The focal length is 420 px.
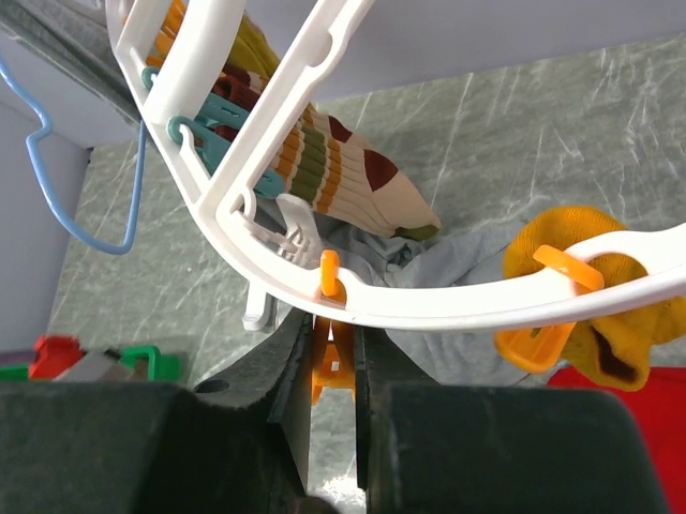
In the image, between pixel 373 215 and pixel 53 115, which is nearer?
pixel 373 215

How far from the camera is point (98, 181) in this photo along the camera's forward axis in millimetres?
855

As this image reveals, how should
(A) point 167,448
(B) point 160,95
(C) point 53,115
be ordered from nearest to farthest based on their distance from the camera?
(A) point 167,448 → (B) point 160,95 → (C) point 53,115

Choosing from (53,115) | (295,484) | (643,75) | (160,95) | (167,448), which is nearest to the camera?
(167,448)

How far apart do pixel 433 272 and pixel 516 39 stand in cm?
31.9

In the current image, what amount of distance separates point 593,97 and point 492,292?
536mm

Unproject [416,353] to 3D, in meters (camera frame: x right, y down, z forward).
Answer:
(0.078, 0.119, 0.506)

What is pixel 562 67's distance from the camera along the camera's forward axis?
53.8cm

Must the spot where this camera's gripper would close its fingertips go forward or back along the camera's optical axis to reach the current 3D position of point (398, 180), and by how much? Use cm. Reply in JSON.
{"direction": "forward", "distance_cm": 26.6}

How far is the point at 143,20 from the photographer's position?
8.91 inches

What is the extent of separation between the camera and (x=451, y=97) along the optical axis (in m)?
0.589

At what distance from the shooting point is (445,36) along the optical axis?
1.772ft

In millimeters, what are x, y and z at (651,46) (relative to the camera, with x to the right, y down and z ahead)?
(362, -251, 502)

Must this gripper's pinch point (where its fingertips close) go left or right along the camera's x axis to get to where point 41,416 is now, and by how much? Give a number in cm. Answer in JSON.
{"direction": "left", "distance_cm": 1.9}

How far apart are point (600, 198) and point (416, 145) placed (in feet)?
0.793

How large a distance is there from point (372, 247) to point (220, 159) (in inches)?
13.85

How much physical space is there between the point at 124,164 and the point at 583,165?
0.805 metres

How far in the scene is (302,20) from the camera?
0.538 m

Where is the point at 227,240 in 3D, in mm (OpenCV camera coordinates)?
(-42, -5, 142)

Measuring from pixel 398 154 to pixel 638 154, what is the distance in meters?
0.290

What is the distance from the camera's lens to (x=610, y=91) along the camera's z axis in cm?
50.7

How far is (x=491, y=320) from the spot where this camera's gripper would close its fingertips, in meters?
0.069

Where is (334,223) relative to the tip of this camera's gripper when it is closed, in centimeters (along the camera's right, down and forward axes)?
(-1.5, -5.8, 37.7)

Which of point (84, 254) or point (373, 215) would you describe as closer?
point (373, 215)

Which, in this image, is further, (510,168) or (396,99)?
(396,99)

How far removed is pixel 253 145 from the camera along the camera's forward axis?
14.7 centimetres

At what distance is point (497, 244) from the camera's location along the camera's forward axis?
501 mm
